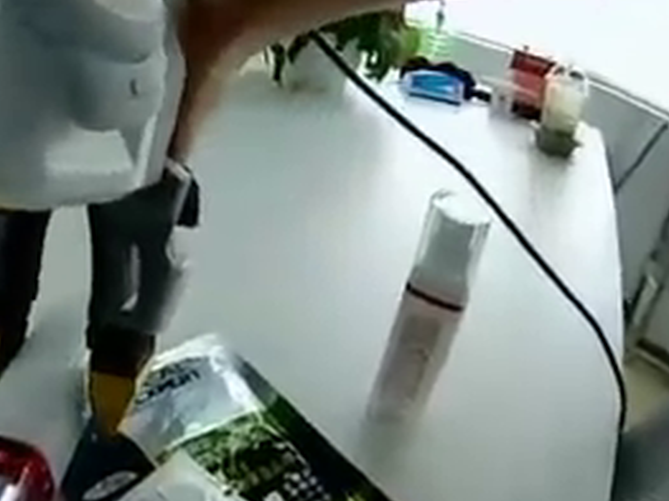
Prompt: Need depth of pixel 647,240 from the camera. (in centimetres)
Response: Its depth is about 205.1 centimetres.

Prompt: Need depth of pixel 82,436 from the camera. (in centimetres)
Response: Its depth is about 21.8 centimetres.

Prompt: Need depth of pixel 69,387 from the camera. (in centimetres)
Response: Its depth is about 20.6 centimetres.

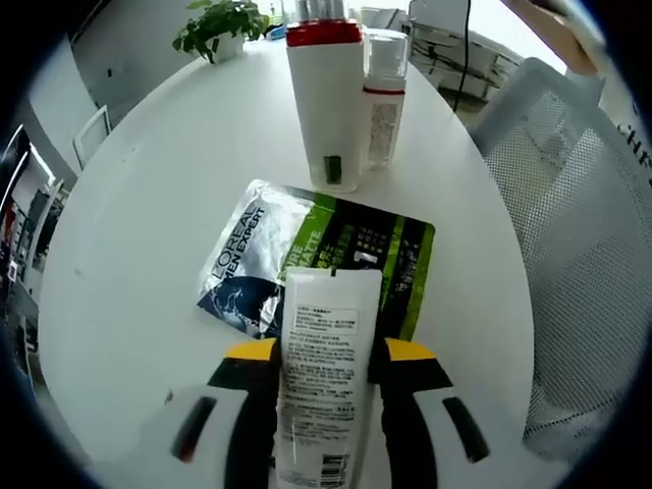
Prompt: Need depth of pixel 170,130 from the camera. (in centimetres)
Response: Its depth is about 27.5 centimetres.

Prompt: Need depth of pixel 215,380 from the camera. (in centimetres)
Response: Its depth is about 6.3 centimetres.

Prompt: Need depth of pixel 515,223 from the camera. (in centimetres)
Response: Its depth is about 15.5 centimetres.

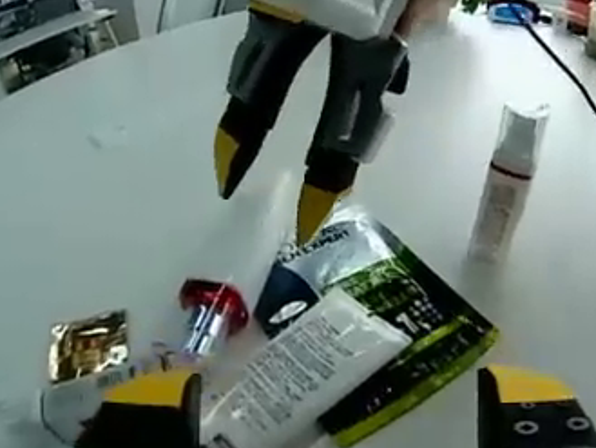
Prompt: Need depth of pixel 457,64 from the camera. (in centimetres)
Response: Its depth is about 60.6 centimetres.

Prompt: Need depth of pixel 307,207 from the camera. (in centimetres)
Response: Its depth is about 21.5 centimetres.

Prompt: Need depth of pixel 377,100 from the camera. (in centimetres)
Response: Its depth is about 17.9 centimetres.

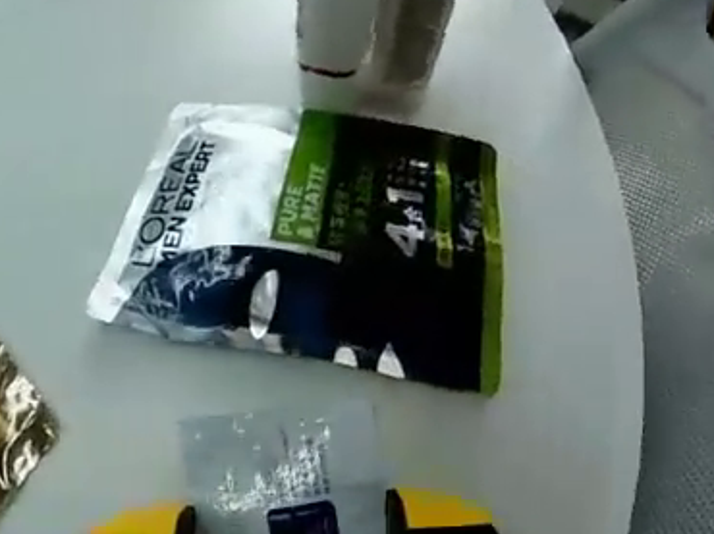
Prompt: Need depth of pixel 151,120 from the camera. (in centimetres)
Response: Its depth is about 17.7 centimetres.

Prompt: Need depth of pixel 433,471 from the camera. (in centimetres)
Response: Its depth is about 12.8 centimetres.

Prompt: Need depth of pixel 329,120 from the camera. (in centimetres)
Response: Its depth is about 18.3 centimetres.

